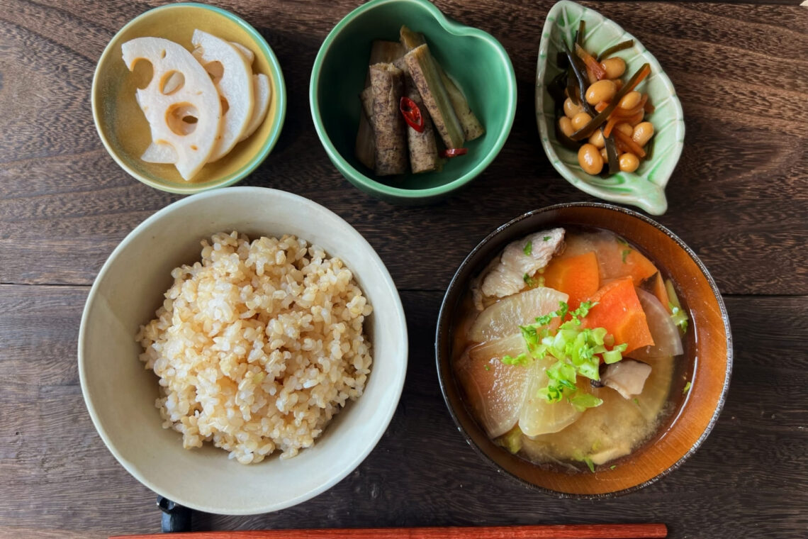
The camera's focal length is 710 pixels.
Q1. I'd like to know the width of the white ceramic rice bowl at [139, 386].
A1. I'd estimate 126 millimeters.

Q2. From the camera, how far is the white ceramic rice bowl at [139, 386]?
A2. 286 millimeters, roughly.

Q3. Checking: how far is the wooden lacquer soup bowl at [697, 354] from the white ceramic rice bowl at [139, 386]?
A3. Around 236 millimeters.

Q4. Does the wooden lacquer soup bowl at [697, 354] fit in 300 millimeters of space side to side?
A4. yes

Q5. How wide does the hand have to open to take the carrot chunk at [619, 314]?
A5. It measures about 29 millimeters.

